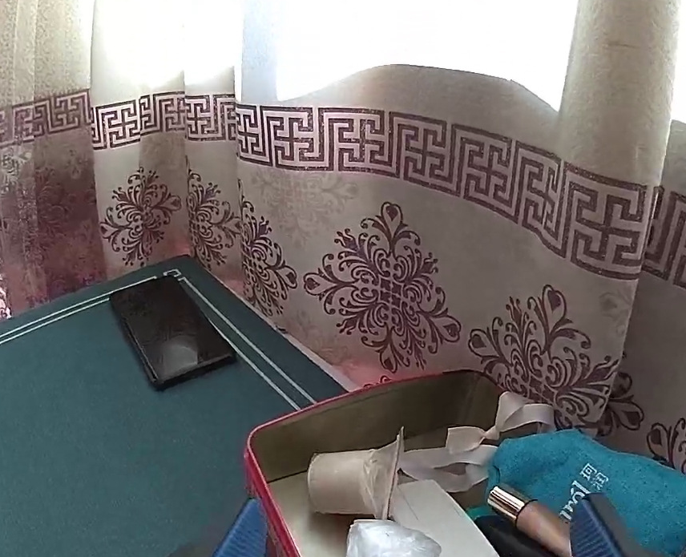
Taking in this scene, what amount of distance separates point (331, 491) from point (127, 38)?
49.2 centimetres

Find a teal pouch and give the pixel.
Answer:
[612,488]

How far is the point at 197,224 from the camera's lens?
1.757 feet

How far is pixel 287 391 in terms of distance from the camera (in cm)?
37.9

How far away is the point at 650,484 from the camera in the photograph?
0.19 m

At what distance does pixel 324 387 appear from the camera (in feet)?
1.26

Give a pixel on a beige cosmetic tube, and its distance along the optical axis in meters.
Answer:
(527, 513), 0.209 meters

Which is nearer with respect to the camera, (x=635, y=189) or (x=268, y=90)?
(x=635, y=189)

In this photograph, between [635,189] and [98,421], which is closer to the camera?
[635,189]

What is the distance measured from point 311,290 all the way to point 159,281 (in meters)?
0.19

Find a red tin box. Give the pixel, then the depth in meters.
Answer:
(295, 425), 0.278 meters

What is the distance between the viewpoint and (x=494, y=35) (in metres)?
0.26

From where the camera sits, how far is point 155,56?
486mm

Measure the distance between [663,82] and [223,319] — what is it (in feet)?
1.33

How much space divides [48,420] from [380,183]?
0.32 metres

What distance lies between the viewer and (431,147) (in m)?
0.32

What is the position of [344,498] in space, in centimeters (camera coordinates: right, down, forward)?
(-0.2, 12.2, 25.6)

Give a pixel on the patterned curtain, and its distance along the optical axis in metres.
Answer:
(503, 252), 0.296 metres

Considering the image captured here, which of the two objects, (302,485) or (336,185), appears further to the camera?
(336,185)

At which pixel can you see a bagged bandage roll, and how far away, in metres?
(343, 481), 0.257 metres

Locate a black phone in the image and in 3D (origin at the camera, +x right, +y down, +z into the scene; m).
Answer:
(175, 332), at (-0.152, 0.044, 0.424)

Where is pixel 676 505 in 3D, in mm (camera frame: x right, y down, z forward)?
(154, 100, 171)

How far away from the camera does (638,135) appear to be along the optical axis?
0.18 m
